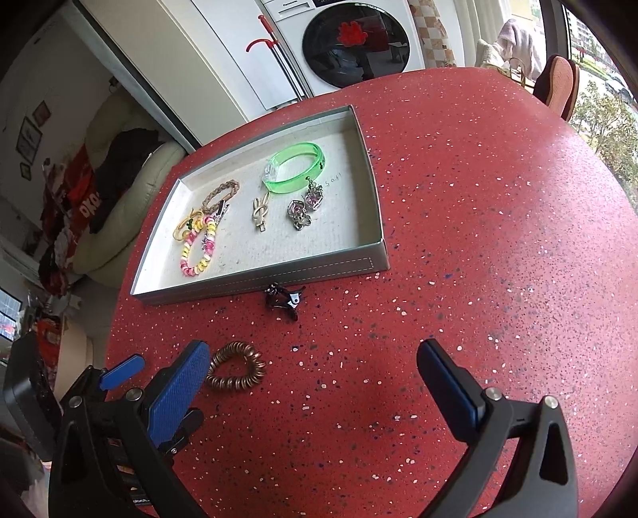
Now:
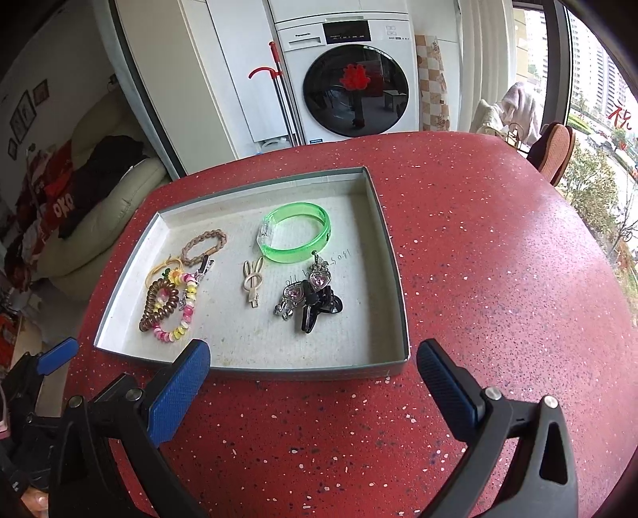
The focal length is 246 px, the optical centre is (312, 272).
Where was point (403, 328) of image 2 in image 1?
[378, 216]
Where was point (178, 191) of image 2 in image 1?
[195, 159]
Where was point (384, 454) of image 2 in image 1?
[377, 348]
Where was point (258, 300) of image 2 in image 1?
[265, 224]
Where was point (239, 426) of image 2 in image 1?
[250, 333]
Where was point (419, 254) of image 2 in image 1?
[405, 169]
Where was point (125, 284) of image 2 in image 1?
[155, 242]
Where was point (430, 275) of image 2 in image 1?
[416, 185]
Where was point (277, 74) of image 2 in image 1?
[273, 43]
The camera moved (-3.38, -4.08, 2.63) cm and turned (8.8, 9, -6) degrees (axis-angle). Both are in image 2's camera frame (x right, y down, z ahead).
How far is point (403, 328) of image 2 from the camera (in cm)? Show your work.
Match in image 1: (378, 216)
Lens distortion: too large to triangulate
Depth by eye ≈ 13.8 cm
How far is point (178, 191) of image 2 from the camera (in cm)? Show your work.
Match in image 1: (195, 159)
Lens distortion: too large to triangulate
Depth by eye ≈ 40.4 cm
